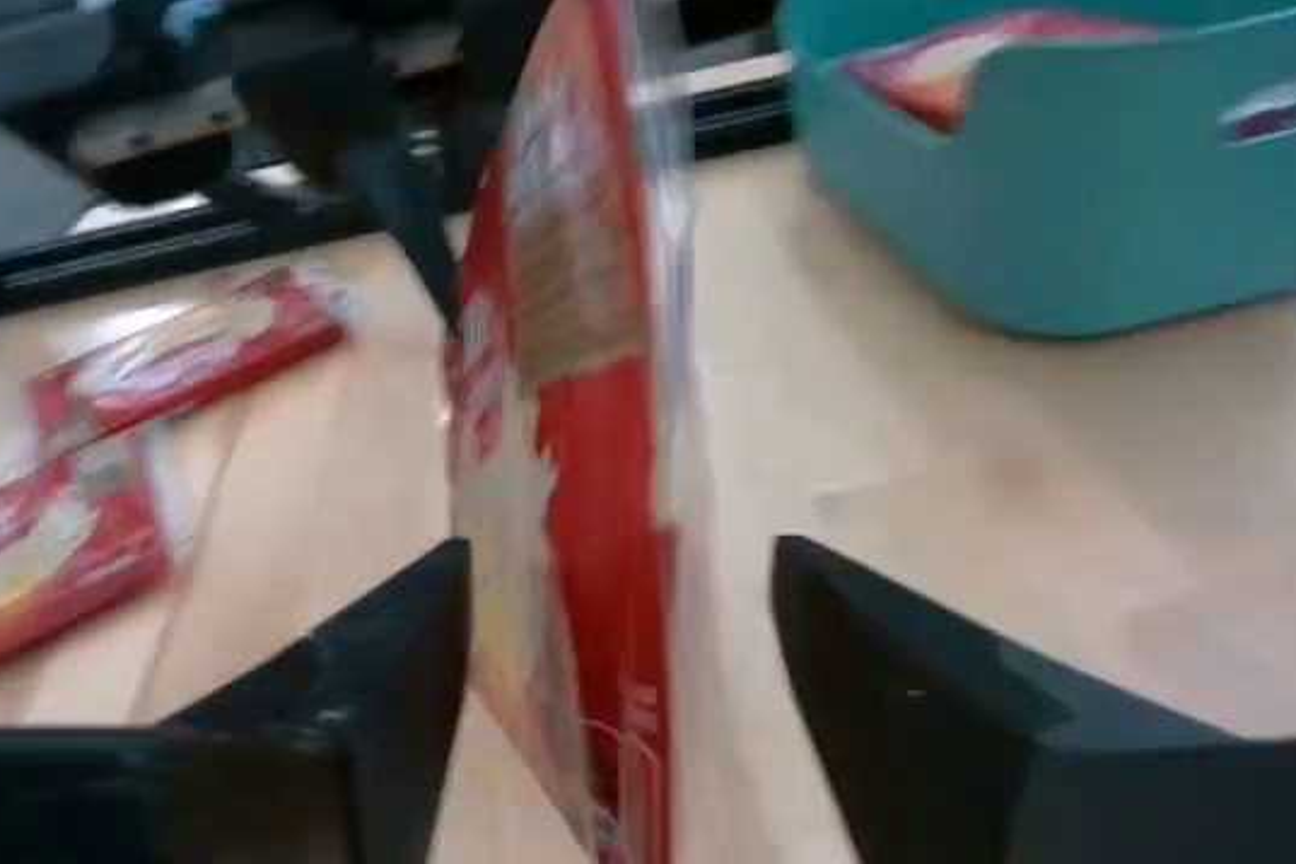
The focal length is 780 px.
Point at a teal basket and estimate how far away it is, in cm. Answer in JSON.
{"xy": [1089, 220], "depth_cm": 26.8}
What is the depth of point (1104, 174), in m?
0.255
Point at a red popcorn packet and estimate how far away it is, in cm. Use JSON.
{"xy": [269, 324], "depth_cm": 42.1}
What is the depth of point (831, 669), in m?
0.088
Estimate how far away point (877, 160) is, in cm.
35.6
